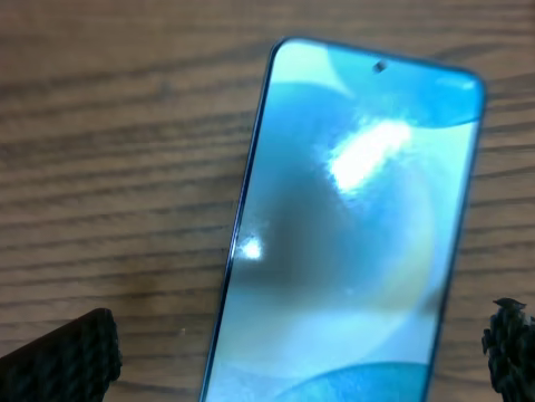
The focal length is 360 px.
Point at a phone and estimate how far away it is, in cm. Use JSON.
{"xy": [365, 137], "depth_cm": 12.2}
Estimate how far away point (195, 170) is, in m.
0.13
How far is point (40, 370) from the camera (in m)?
0.06
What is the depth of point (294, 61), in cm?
12.3
